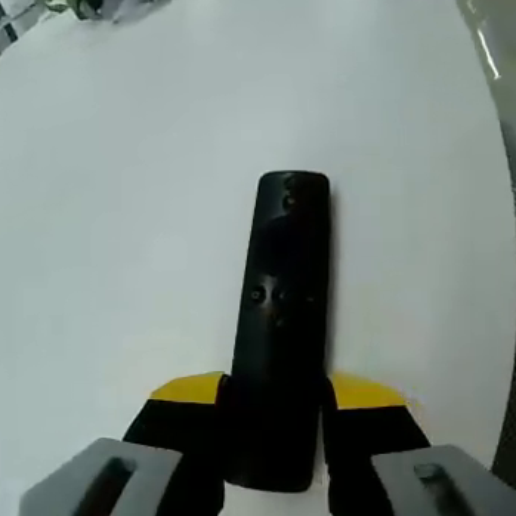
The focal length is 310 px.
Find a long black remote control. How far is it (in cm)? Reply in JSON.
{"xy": [272, 389], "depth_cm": 10.1}
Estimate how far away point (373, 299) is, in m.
0.14
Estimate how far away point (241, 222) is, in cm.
16.8
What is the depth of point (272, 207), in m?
0.14
